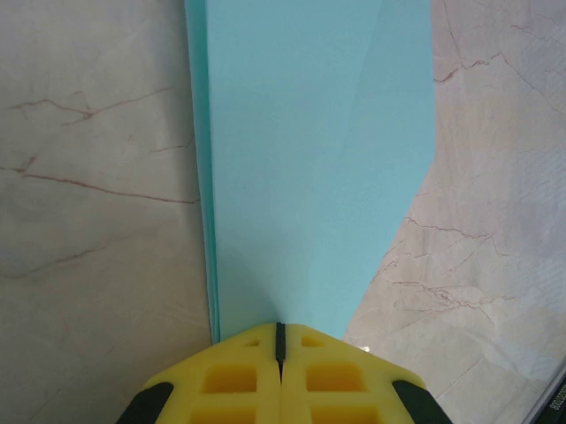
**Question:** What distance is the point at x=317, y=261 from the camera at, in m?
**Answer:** 0.099 metres

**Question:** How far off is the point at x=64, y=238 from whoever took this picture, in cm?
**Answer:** 6.2 centimetres

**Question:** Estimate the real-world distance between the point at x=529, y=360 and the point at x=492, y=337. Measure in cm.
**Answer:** 8.4 centimetres

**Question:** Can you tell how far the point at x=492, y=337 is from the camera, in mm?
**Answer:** 196 millimetres

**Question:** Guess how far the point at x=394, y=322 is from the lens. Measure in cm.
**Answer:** 13.2 centimetres

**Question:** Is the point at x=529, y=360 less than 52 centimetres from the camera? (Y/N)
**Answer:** Y

